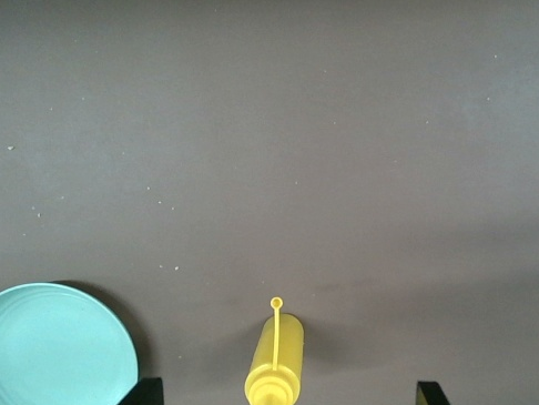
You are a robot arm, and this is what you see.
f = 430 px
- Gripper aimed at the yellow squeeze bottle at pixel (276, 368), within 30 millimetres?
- No.
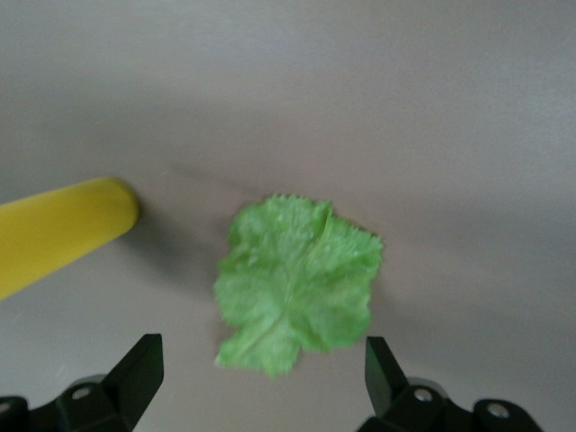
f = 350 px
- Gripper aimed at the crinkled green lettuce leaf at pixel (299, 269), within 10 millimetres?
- No.
